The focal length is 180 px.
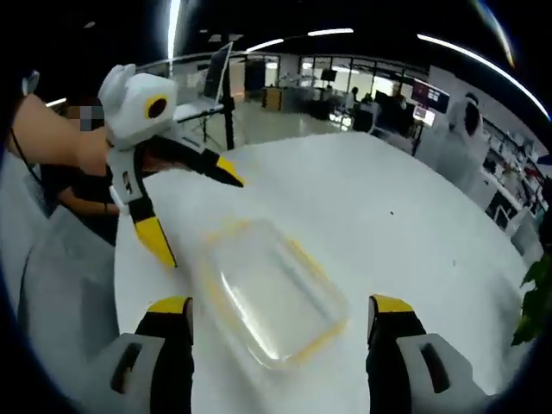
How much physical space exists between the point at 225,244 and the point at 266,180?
215 millimetres

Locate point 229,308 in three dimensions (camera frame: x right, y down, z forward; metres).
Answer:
(-0.067, 0.131, 0.217)

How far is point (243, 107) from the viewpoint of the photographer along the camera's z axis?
4.198 metres

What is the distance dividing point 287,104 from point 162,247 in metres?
4.888

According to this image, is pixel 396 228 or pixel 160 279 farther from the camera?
pixel 396 228

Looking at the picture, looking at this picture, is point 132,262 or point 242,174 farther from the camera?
point 242,174

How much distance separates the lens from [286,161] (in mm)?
549

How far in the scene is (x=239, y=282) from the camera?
24.8 centimetres

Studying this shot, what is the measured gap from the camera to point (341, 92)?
3.716 metres

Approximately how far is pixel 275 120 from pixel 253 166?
12.071ft

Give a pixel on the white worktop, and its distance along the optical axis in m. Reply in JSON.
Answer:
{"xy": [379, 224], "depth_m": 0.354}

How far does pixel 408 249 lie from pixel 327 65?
18.065 ft

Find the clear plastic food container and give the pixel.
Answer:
(271,297)

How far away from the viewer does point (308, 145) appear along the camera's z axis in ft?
2.238

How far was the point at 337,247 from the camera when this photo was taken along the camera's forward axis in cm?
30.5

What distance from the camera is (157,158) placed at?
0.187 m

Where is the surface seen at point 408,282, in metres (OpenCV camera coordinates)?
(0.228, 0.124, 0.244)

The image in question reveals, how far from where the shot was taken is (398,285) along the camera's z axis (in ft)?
0.798
